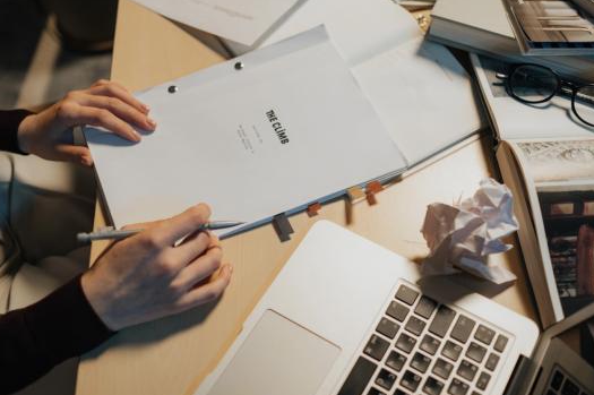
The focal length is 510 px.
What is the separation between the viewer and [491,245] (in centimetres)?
52

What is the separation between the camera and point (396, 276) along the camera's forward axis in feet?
1.81

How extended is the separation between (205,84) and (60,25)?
1.10 meters

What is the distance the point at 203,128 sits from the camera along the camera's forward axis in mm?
634

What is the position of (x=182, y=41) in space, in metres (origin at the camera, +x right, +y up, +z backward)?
(-0.17, 0.23, -0.74)

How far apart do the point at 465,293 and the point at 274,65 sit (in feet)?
1.26

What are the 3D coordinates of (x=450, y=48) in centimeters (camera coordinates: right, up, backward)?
(22, 22, -74)

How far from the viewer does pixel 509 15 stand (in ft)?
2.25

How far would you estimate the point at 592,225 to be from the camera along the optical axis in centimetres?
54

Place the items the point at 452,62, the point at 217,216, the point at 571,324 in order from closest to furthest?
1. the point at 571,324
2. the point at 217,216
3. the point at 452,62

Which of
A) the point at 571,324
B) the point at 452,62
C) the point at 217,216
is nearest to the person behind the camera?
the point at 571,324

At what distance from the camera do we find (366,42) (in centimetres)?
72

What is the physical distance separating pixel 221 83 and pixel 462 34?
0.34 m

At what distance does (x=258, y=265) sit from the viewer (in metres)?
0.57

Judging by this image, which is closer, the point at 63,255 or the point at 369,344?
the point at 369,344

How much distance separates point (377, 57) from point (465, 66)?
0.13m

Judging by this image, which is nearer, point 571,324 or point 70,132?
point 571,324

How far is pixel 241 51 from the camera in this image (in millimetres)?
719

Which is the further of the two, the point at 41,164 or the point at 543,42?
the point at 41,164

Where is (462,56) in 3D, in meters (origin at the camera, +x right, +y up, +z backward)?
(0.24, 0.20, -0.73)

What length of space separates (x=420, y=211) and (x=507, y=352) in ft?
0.60

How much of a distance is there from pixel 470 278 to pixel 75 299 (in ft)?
1.39

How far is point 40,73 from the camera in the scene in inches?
59.5
